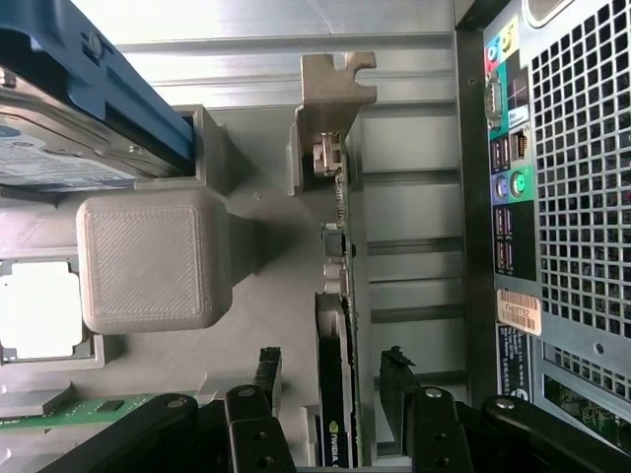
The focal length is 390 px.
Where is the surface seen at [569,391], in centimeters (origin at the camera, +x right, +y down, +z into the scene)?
(12.1, 7.2, 18.2)

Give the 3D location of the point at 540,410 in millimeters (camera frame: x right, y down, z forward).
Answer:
(56, 42, 95)

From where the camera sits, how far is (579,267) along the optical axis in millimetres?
146

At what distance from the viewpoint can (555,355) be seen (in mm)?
196

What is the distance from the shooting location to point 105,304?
0.255 ft

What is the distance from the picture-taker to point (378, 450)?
22.6cm

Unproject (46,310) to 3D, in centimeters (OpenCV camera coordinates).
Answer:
(-13.8, 3.6, 19.7)

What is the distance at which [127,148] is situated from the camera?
0.430 ft

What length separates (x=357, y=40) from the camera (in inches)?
8.81

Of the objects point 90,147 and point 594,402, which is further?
point 594,402

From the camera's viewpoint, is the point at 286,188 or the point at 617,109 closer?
the point at 617,109

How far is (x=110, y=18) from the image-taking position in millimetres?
220

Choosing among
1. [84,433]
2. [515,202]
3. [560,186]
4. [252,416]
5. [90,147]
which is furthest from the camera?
[84,433]

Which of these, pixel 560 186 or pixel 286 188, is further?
pixel 286 188

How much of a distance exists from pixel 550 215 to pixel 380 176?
0.302 feet

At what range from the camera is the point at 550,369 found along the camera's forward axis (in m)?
0.197

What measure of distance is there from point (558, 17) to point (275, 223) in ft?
0.514

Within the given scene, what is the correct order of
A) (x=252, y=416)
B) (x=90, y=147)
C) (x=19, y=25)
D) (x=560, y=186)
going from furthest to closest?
1. (x=560, y=186)
2. (x=90, y=147)
3. (x=252, y=416)
4. (x=19, y=25)

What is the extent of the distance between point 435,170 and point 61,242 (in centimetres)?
21.4

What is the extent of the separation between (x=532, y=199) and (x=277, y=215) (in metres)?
0.127

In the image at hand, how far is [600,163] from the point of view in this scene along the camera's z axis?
0.135 m

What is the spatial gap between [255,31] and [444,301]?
19.1 centimetres

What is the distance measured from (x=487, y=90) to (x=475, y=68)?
1.6cm
